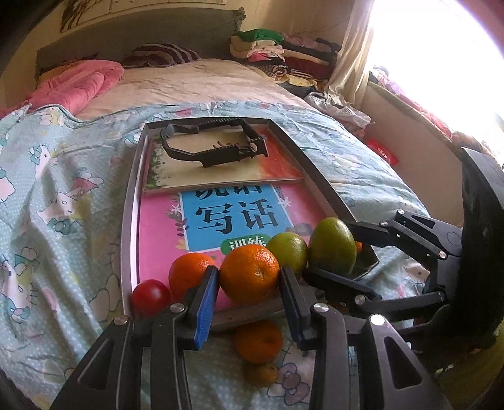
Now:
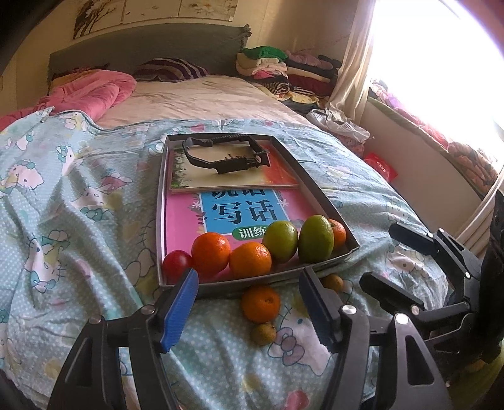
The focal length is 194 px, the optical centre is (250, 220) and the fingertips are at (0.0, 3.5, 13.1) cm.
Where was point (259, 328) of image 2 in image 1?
[257, 370]
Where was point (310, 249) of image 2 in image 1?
[324, 266]
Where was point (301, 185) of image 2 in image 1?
[305, 178]
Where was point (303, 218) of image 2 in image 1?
[309, 221]
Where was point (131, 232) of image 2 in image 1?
[99, 250]
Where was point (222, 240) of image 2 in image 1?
[205, 262]
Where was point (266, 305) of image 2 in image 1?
[264, 345]
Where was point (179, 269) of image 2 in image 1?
[151, 305]
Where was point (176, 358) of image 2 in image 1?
out of view
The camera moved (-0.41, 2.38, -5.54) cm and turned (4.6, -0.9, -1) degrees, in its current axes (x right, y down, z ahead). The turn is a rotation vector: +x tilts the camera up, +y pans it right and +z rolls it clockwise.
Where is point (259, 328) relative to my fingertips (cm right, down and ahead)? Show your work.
Same point in image 1: (257, 370)
Lens distortion: too large to triangulate
Depth ≈ 16.1 cm
Right of the camera ≈ 0.9 cm
Down from the camera ≈ 10.0 cm
From the fingertips = (right, down, depth) − fingertips = (0.9, 10.0, 16.1) − (0.0, 3.5, 13.1) = (0.9, 6.5, 3.0) cm
If I closed now, would that point be between the fingertips? no
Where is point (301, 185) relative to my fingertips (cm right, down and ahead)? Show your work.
Same point in image 1: (305, 178)
Lens distortion: small
Without the rotation = (305, 178) rotated by (-4.6, 0.9, 1) degrees = (308, 195)
Parallax in y = 195 − 185 = 10 px
Pixels from centre = 195 − 220 = -25 px
Depth = (focal length × move down − pixels from centre × move ahead) / parallax = (194 × 2.38 − (-25) × (-5.54)) / 10 = (461.72 − 138.5) / 10 = 323.22 / 10 = 32.3 cm
Right of the camera ≈ 8.9 cm
Down from the camera ≈ -6.1 cm
From the fingertips = (right, down, depth) − fingertips = (8.9, -6.1, 32.3) − (0.0, 3.5, 13.1) = (8.9, -9.6, 19.2) cm
If I closed now, would that point be between the fingertips? no
